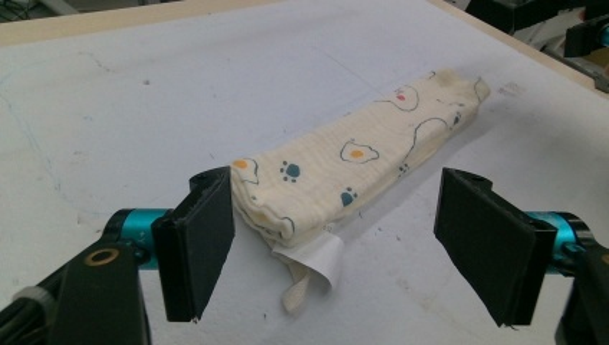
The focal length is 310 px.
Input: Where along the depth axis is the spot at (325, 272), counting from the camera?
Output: roughly 17.6 centimetres
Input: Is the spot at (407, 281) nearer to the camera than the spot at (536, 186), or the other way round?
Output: the spot at (407, 281)
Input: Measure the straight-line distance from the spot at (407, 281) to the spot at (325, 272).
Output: roughly 6.0 centimetres
